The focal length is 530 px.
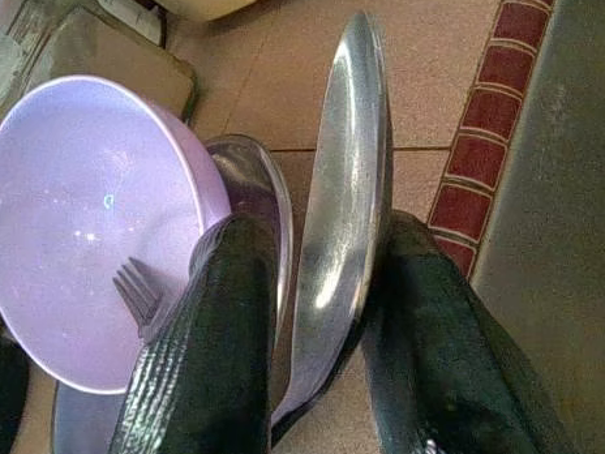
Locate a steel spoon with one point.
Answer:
(343, 178)

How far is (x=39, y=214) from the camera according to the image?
0.271 metres

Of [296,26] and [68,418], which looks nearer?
[68,418]

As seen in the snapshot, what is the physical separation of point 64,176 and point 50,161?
0.036 feet

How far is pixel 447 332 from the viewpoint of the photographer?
0.215 feet

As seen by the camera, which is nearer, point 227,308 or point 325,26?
point 227,308

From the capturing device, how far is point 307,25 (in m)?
0.307

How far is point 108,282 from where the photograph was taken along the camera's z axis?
279 millimetres

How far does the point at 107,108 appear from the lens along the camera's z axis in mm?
234

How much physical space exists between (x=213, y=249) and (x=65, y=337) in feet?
0.685

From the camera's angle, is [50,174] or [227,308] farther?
[50,174]

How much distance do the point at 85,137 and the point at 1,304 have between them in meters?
0.092

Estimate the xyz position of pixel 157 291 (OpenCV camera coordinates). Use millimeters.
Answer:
(-74, 32, 262)

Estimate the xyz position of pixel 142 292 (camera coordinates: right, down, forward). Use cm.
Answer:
(-8.2, 3.4, 26.6)

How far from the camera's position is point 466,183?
190 mm

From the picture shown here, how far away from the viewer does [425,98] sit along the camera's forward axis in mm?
216

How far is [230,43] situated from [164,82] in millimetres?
60

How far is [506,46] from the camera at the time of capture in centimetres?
20.0
